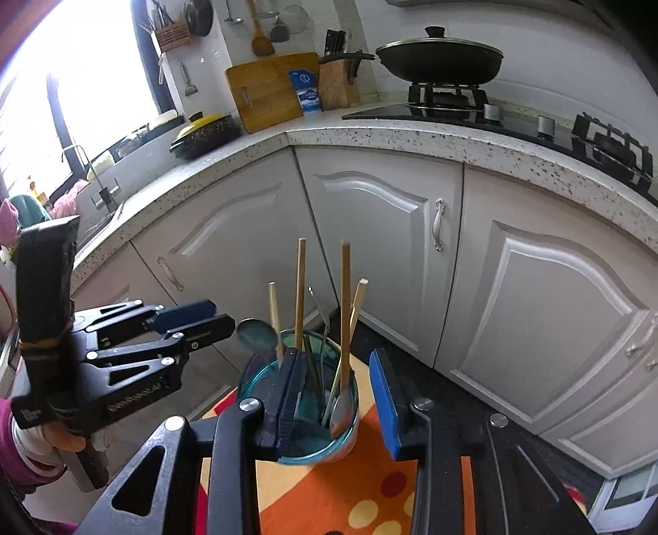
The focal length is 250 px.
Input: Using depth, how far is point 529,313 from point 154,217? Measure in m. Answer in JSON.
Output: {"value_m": 0.761}
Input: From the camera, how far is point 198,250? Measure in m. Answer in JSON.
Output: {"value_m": 0.548}
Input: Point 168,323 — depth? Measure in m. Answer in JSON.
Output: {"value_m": 0.160}
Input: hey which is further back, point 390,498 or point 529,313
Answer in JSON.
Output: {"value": "point 529,313"}
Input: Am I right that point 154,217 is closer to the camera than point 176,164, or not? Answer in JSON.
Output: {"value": true}
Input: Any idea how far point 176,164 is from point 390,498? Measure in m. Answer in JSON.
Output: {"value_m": 1.192}
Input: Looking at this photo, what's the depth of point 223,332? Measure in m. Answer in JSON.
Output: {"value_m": 0.168}
